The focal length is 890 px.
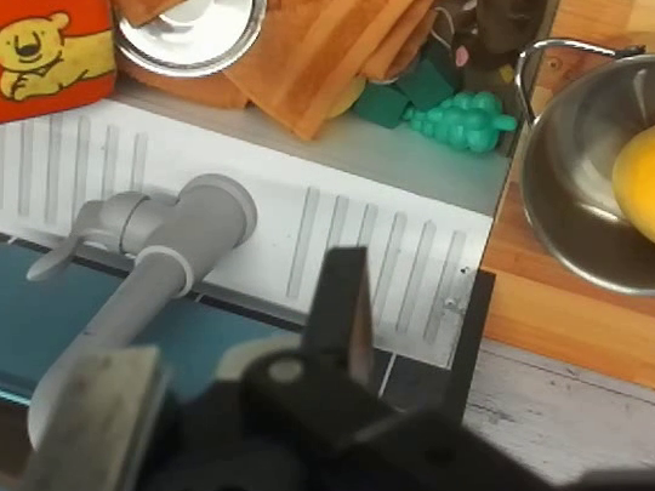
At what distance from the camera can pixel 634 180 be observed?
45.3 centimetres

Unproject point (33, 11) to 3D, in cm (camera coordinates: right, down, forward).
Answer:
(-15.5, -12.6, 49.9)

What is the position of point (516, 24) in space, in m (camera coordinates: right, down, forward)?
(0.118, -0.139, 0.542)

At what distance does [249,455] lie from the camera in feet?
0.380

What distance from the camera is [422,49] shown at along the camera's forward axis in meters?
0.588

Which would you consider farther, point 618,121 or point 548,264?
point 548,264

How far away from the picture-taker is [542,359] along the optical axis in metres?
0.595

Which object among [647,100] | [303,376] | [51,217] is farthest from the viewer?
[51,217]

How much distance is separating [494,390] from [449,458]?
49.6 cm

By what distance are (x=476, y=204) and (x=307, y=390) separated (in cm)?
46.7

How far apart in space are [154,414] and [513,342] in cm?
50.6

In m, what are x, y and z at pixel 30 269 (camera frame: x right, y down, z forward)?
(-0.164, 0.012, 0.542)

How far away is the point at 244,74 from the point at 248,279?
13.7 centimetres

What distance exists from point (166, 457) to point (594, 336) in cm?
49.6

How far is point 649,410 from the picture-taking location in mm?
578

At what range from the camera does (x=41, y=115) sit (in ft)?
1.949

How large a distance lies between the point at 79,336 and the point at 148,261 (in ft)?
0.200

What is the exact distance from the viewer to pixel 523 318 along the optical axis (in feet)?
1.902

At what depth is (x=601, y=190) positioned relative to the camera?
1.619 feet

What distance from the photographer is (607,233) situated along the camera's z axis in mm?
490

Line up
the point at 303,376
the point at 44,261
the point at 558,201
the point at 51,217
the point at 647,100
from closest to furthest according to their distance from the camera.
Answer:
the point at 303,376, the point at 647,100, the point at 558,201, the point at 44,261, the point at 51,217

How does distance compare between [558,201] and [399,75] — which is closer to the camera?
[558,201]

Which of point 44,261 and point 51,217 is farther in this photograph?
point 51,217
